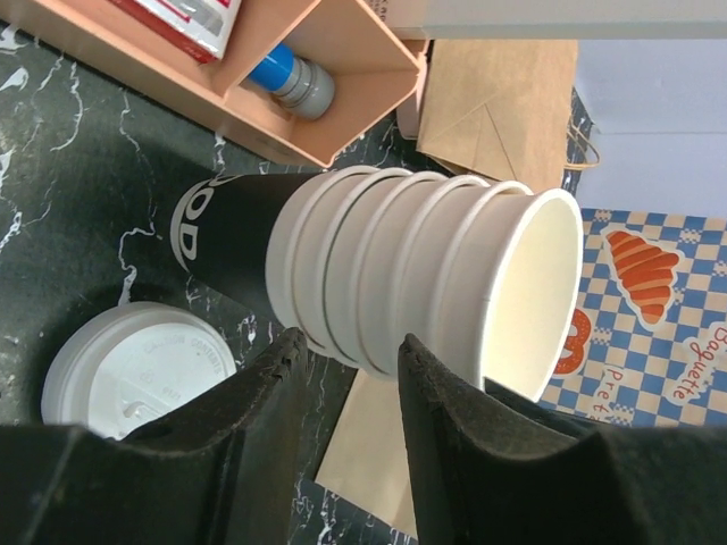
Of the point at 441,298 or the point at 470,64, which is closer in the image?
the point at 441,298

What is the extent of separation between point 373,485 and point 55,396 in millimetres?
255

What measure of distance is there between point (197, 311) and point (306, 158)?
0.364ft

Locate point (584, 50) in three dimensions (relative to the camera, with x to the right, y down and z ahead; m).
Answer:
(0.301, -0.303, 0.669)

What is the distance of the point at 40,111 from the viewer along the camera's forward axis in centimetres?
20.8

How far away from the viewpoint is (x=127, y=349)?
8.79 inches

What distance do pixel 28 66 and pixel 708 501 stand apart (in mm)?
256

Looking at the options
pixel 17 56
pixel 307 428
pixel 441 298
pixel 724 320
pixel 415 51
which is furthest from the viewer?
pixel 307 428

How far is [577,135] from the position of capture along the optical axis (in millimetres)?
810

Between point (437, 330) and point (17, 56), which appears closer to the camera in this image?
point (437, 330)

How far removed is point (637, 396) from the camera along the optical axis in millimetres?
306

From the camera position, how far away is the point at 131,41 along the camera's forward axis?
0.206 meters

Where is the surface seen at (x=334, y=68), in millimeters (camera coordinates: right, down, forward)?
(-17, -122, 295)

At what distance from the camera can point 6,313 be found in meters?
0.212

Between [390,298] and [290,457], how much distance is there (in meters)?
0.064

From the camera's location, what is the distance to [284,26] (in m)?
0.215

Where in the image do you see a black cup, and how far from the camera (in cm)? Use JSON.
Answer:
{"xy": [220, 244], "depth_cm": 22.2}

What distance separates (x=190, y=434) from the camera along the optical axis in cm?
6.8
